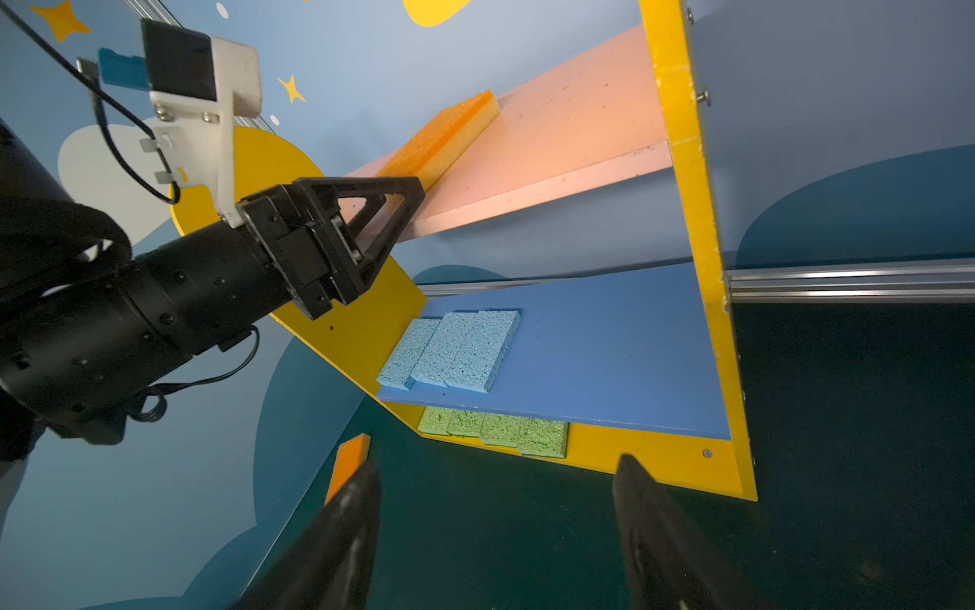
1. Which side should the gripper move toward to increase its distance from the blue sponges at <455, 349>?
Right.
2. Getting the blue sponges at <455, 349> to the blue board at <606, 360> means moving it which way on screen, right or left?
Right.
